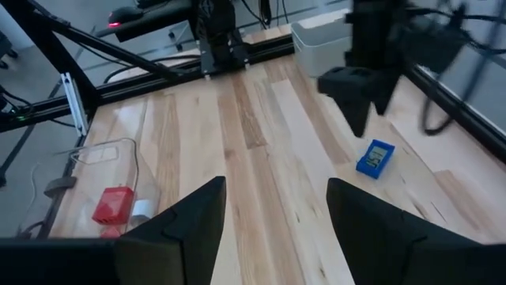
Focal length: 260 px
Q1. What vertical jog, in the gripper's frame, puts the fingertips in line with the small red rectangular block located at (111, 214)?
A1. down by 18.7 centimeters

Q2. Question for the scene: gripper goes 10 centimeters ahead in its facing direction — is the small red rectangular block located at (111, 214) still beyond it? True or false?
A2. true

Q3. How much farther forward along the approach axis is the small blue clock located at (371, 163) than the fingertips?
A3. 26.5 centimeters

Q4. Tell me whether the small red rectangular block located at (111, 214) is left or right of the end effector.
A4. left

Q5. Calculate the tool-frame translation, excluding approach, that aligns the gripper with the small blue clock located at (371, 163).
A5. right by 17.3 centimeters, down by 11.0 centimeters

